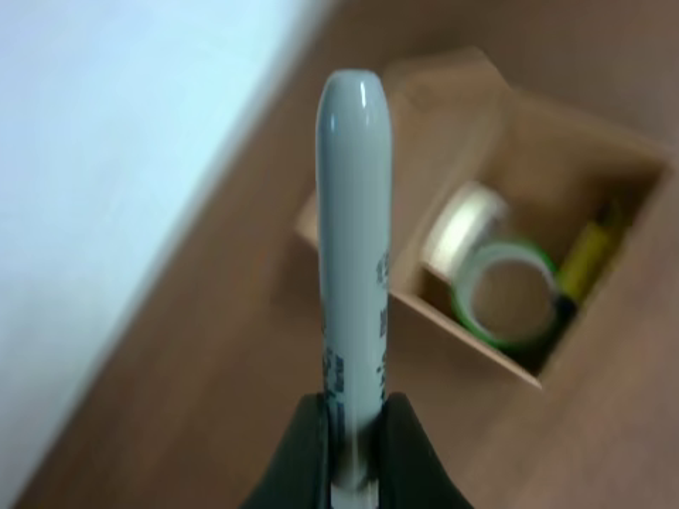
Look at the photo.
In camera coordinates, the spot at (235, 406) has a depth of 0.520 m.
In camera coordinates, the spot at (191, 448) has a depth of 0.532 m.
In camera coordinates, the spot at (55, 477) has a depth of 0.599 m.
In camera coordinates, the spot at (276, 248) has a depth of 0.534 m.
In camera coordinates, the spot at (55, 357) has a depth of 0.542 m.
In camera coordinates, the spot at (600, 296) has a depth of 0.402 m.
